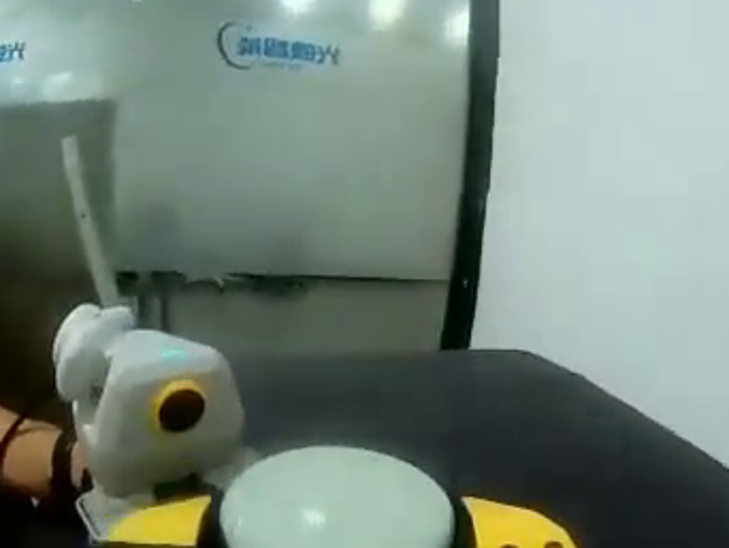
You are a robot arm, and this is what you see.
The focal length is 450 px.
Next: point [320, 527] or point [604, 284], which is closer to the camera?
Point [320, 527] sits closer.
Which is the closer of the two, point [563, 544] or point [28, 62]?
It's point [563, 544].
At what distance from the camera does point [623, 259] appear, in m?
It's roughly 0.587m from the lens.
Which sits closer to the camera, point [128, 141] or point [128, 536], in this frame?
Point [128, 536] is nearer.
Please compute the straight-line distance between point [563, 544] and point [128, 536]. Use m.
Close to 0.095m.
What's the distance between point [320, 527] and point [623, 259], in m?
roughly 0.643m
